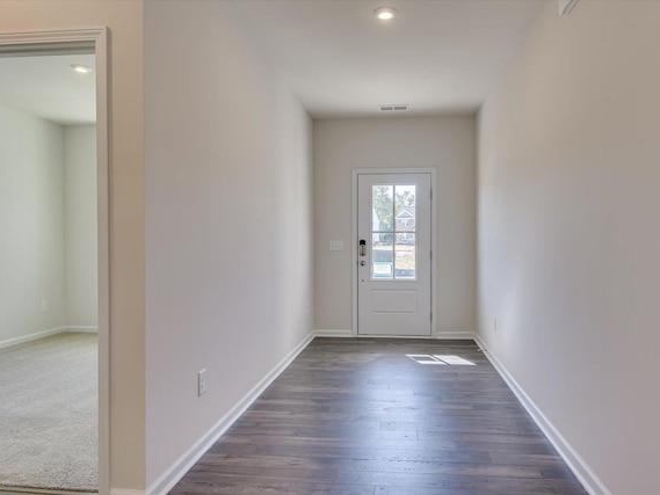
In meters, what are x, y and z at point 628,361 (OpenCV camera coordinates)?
(1.11, 0.42, 1.65)

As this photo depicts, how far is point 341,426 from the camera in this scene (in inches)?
108

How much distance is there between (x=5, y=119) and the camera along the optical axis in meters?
5.07

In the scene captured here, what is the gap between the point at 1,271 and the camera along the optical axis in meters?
5.05

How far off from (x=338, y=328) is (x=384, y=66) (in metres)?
3.13

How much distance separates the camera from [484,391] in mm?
3387

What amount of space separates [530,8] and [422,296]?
3386mm

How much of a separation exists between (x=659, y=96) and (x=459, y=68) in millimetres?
2688

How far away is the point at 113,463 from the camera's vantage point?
6.19 feet

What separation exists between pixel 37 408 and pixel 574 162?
363 cm

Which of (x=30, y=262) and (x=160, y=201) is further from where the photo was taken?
(x=30, y=262)

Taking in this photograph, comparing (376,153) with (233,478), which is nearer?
(233,478)

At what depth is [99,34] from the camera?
73.0 inches

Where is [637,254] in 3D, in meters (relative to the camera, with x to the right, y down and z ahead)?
(1.10, 0.02, 1.58)

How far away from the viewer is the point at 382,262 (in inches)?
219

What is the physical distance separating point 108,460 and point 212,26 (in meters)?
2.26

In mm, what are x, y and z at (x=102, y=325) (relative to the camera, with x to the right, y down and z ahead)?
(-938, 321, 1879)

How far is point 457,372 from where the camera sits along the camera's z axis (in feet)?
12.8

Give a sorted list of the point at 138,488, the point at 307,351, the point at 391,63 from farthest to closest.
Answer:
the point at 307,351, the point at 391,63, the point at 138,488

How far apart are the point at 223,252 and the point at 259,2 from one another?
61.9 inches

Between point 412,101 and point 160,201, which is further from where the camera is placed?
point 412,101

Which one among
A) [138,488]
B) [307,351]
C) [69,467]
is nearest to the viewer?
[138,488]

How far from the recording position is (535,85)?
289 centimetres
